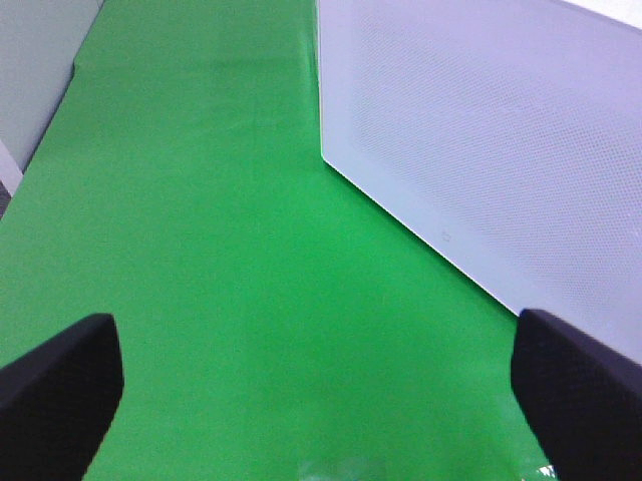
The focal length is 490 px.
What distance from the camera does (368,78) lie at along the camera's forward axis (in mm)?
411

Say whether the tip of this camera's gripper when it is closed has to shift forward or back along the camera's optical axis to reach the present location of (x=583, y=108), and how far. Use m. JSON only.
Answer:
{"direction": "forward", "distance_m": 0.152}

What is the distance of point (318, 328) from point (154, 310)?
14.4 cm

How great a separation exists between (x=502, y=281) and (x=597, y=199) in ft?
0.410

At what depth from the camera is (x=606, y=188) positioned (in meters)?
0.285

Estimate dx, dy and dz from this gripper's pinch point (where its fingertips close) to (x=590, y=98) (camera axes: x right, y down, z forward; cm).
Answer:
(14.5, -9.6, 14.6)

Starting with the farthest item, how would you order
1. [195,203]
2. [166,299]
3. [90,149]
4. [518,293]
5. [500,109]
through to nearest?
[90,149], [195,203], [166,299], [518,293], [500,109]

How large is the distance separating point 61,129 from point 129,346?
32.7cm

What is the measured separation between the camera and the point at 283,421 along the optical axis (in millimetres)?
368

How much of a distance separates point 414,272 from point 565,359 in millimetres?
355

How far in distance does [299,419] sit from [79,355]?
297 mm

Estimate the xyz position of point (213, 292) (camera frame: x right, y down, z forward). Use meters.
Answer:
(-0.095, 0.066, 0.444)

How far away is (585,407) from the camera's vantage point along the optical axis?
9.4 cm

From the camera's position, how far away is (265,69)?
2.224 feet

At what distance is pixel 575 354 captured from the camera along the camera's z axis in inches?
3.80

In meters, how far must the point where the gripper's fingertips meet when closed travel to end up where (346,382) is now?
0.283

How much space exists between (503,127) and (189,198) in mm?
326

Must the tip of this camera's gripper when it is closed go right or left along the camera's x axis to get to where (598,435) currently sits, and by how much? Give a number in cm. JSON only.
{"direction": "right", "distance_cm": 5.0}

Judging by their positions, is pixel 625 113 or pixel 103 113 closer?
pixel 625 113

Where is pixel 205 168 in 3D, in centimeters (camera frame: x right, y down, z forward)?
(-12.7, -5.5, 55.1)

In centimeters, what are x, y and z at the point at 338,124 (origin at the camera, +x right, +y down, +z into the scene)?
(1.9, -9.2, 48.2)

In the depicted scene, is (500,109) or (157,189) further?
(157,189)

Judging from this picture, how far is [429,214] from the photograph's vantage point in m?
0.435

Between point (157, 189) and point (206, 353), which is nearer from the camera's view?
point (206, 353)

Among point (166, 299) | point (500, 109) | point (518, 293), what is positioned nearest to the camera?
point (500, 109)

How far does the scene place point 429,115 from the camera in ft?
1.227

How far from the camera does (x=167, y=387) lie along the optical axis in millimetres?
388
